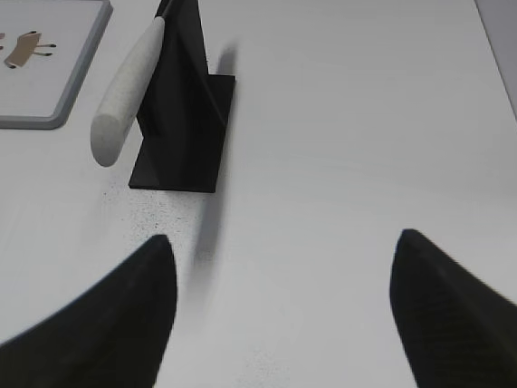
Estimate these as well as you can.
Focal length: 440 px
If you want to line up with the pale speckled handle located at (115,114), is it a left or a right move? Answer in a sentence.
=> To line up with the pale speckled handle located at (115,114), the gripper must shift left.
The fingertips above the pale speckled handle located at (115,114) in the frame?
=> No.
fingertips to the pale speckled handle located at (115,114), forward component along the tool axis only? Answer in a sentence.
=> Moving straight along its axis, the tool tip reaches the level of the pale speckled handle located at (115,114) after 150 millimeters.
